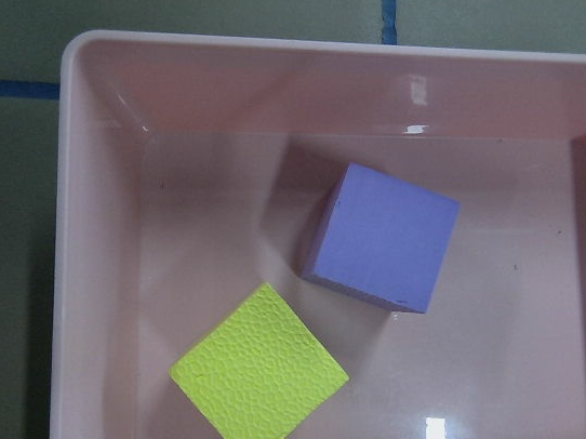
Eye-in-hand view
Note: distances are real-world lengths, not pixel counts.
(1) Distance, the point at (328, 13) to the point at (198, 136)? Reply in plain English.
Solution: The distance separating the point at (328, 13) and the point at (198, 136) is roughly 11.7 cm.
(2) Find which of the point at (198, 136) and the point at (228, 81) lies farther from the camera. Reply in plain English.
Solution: Between the point at (198, 136) and the point at (228, 81), the more distant from the lens is the point at (198, 136).
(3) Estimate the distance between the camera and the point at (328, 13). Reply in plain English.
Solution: Looking through the camera, the point at (328, 13) is about 32.9 cm away.
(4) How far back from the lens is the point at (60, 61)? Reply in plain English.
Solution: From where the picture was taken, the point at (60, 61) is about 30.8 cm away.
